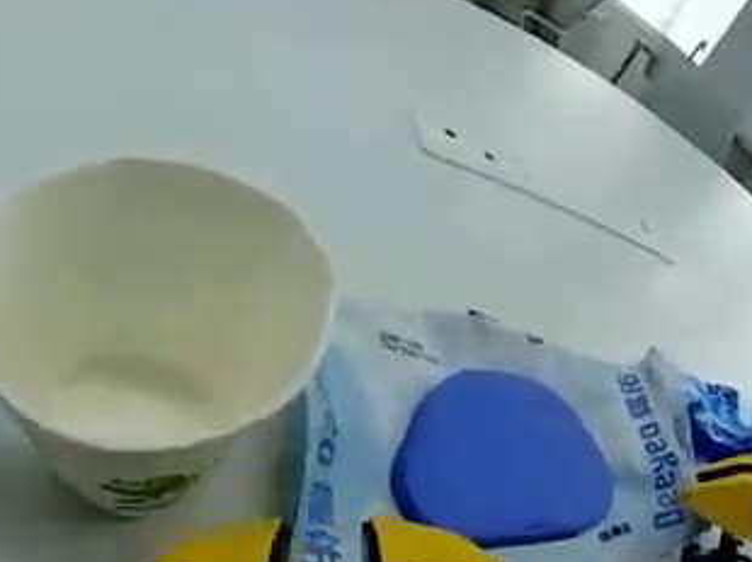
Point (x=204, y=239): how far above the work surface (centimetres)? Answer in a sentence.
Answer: Relative to the work surface, the height of point (x=204, y=239) is 7.0 centimetres.
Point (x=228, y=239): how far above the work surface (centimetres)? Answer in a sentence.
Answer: Relative to the work surface, the height of point (x=228, y=239) is 7.2 centimetres.
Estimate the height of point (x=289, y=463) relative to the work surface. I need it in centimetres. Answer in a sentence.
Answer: Measured up from the work surface, point (x=289, y=463) is at 0.0 centimetres.
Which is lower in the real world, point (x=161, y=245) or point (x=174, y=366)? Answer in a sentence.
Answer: Of point (x=161, y=245) and point (x=174, y=366), point (x=174, y=366) is lower.
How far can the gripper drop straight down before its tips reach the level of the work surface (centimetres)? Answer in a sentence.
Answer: The tool tip's height over the work surface is 3.5 centimetres.
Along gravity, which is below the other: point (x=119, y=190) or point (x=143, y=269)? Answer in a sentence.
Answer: The one that's lower is point (x=143, y=269).
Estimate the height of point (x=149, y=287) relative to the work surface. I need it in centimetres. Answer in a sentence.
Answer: Measured up from the work surface, point (x=149, y=287) is at 4.9 centimetres.
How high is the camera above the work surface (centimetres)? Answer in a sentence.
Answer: The lens's height over the work surface is 15.5 centimetres.
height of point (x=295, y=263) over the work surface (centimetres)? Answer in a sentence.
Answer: Point (x=295, y=263) is 7.9 centimetres above the work surface.
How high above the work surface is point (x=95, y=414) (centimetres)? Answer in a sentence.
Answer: Point (x=95, y=414) is 0.0 centimetres above the work surface.
